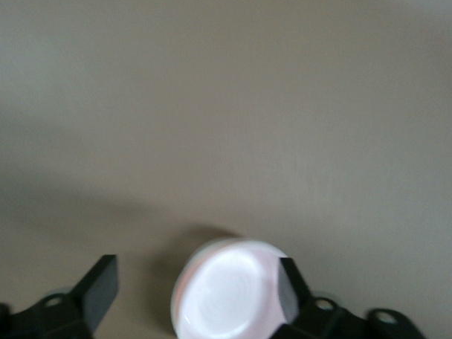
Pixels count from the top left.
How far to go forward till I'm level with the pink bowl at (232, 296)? Looks like 9 centimetres.
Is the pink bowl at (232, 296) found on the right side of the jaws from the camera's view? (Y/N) Y
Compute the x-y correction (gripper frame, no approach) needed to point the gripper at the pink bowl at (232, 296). Shift 2 centimetres to the right and 7 centimetres down.
